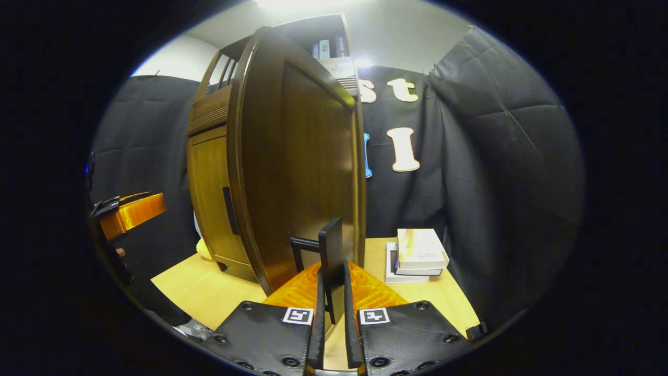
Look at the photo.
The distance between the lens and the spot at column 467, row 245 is twenty-four inches.
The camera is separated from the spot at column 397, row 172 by thirty-eight inches.
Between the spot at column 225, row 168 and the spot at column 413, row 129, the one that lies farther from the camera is the spot at column 413, row 129.
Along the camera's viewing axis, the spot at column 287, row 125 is five inches out.
